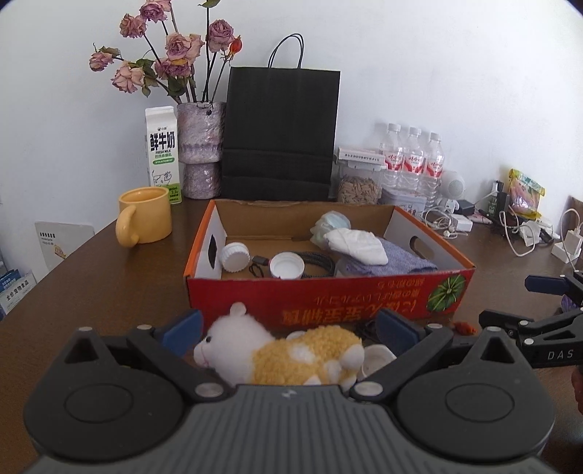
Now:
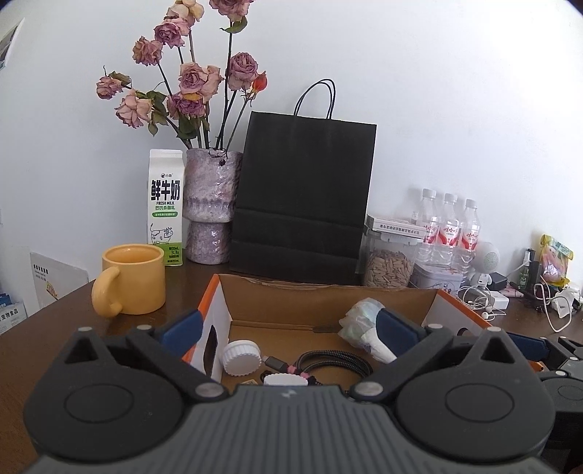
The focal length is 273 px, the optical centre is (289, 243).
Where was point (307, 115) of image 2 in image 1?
[280, 65]
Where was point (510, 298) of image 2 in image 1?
[476, 223]
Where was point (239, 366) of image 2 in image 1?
[234, 263]
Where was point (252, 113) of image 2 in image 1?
[232, 68]
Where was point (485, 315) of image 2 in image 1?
[447, 234]
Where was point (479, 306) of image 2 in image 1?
[441, 226]
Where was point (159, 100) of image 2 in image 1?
[148, 66]
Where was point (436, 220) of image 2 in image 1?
[401, 150]
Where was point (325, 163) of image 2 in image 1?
[297, 105]
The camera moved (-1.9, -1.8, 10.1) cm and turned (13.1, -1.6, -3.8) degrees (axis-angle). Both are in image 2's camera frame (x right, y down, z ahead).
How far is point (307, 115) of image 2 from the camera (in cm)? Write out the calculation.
In image 1: (280, 65)
Lens distortion: too large to triangulate
Depth ≈ 56.7 cm
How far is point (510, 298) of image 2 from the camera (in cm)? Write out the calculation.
In image 1: (476, 223)
Lens distortion: too large to triangulate
Depth ≈ 54.1 cm
